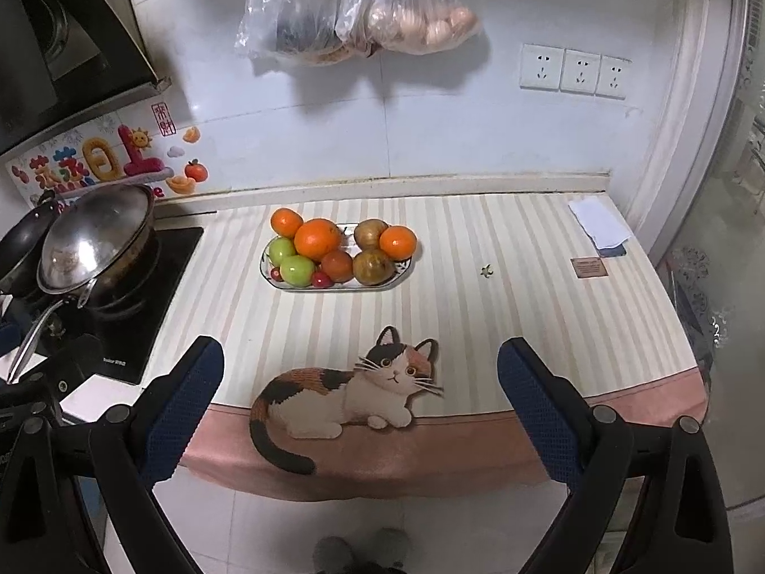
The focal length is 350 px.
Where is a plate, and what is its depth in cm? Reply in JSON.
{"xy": [404, 267], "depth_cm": 59.8}
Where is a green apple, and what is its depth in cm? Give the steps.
Position in the image: (297, 269)
Edge pixels: (280, 265), (312, 275)
Apparent span = √((312 - 280)² + (275 - 265)²) = 34 px
Actual span ≈ 5.7 cm
Distance from the camera = focal length · actual span / apparent span = 350 · 5.7 / 34 = 58.7 cm
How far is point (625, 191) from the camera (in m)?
0.717
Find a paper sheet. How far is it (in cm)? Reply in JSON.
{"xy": [603, 227], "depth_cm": 61.0}
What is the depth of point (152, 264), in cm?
62.1
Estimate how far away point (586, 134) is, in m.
0.624
